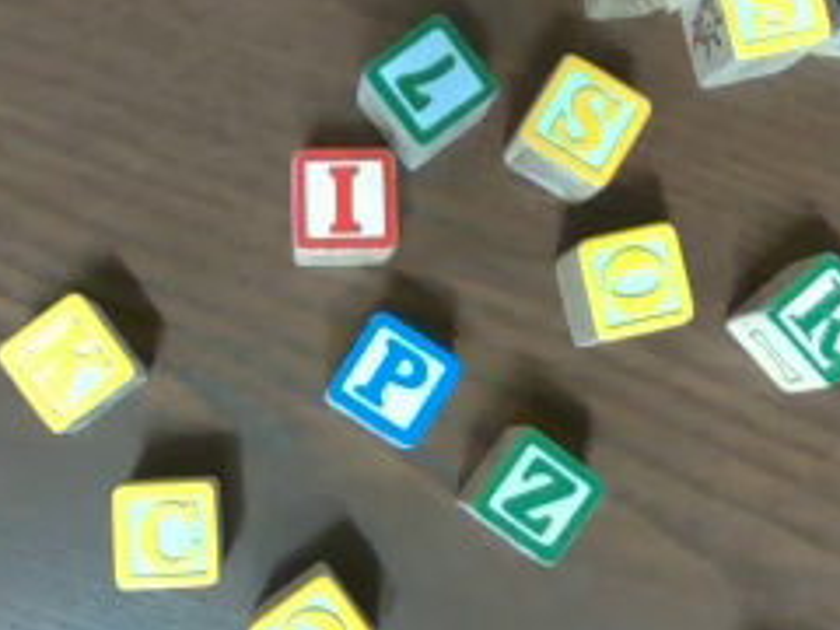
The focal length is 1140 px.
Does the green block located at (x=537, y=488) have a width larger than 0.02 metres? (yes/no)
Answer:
Yes
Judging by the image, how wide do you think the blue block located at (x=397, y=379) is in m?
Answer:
0.029 metres
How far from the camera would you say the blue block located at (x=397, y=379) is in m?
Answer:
0.330 metres
